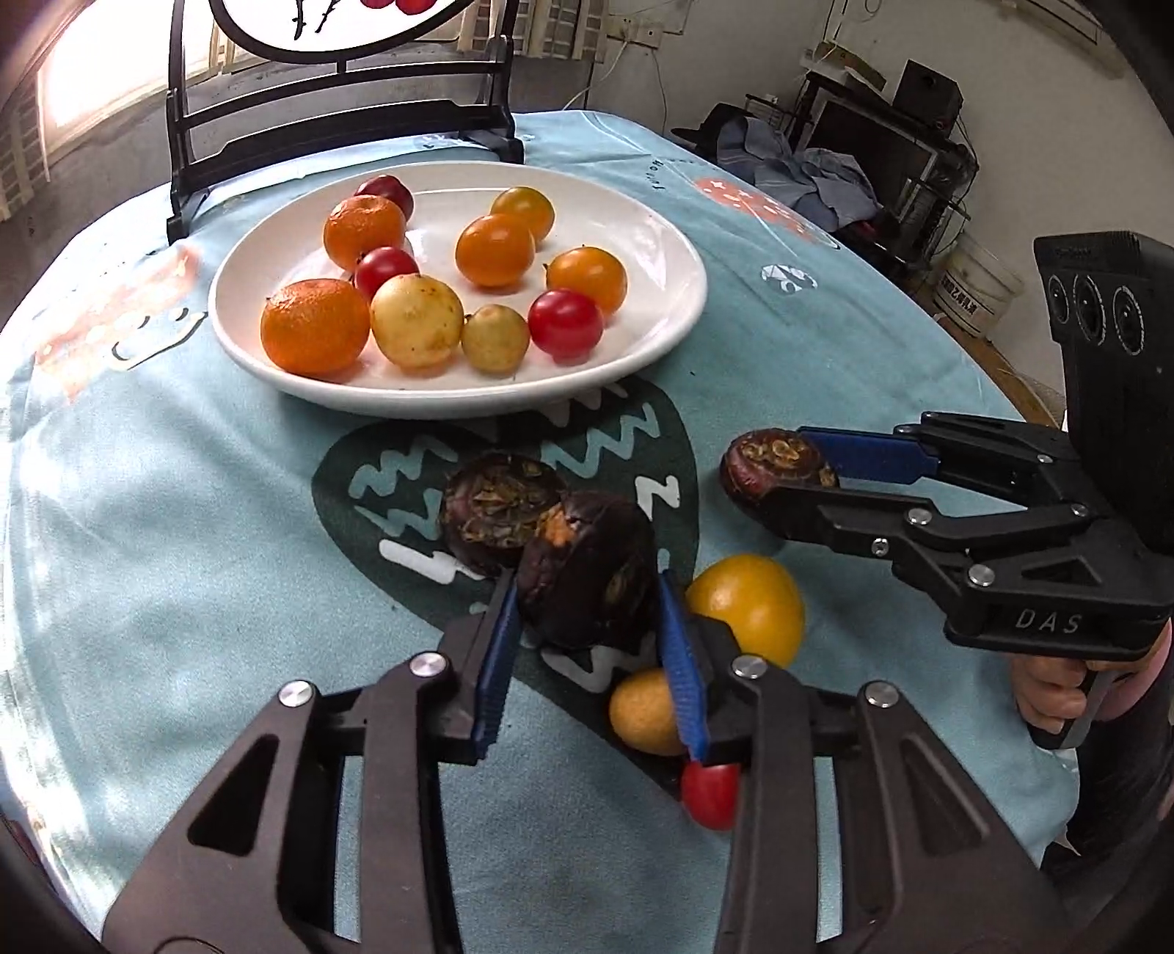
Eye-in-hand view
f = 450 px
will need to grip the red tomato at pixel (x=564, y=319), how wide is it
(in cm) Use a full sentence.
Answer:
To fit around the red tomato at pixel (x=564, y=319), the fingers should spread 3.0 cm.
What's the 3D distance the dark wrinkled fruit at pixel (x=588, y=564) to the red tomato at pixel (x=564, y=319), in cm? Use a full sentence.
Answer:
The straight-line distance between the dark wrinkled fruit at pixel (x=588, y=564) and the red tomato at pixel (x=564, y=319) is 10.4 cm.
closer to camera: the red tomato at pixel (x=564, y=319) or the dark wrinkled fruit at pixel (x=588, y=564)? Use a full sentence.
Answer:
The red tomato at pixel (x=564, y=319) and the dark wrinkled fruit at pixel (x=588, y=564) differ in depth, and the closer of them is the dark wrinkled fruit.
